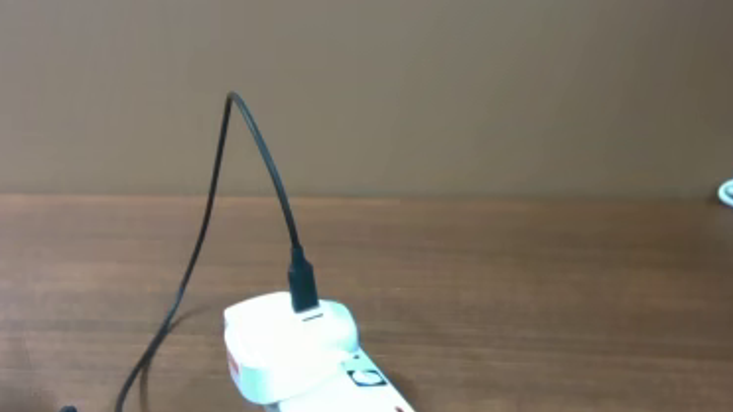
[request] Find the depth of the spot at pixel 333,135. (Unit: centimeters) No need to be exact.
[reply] 63
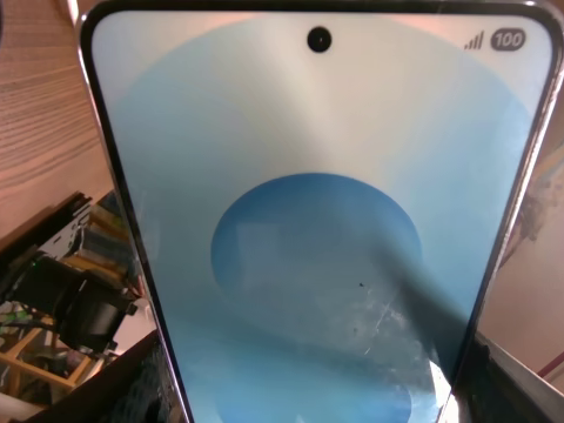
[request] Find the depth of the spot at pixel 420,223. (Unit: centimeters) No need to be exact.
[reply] 7
